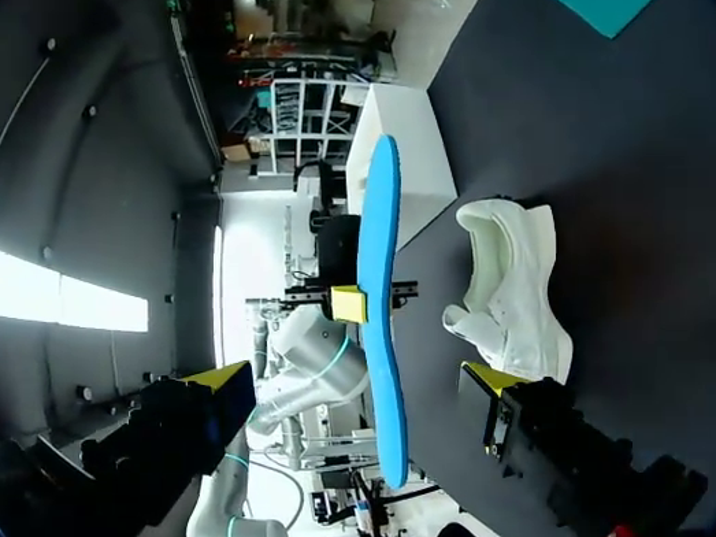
> Let me know whether the spot at <264, 36> is farther from the camera than 6 m. Yes or no?
No
> What is the range offset of the spot at <331, 123> behind the spot at <348, 389> in meters?
Around 3.61 m
> depth of the spot at <363, 421>
(Unit: meters)
Around 4.09 m
> From this vantage point, how far off is the spot at <449, 437> in meters?
Around 0.55 m
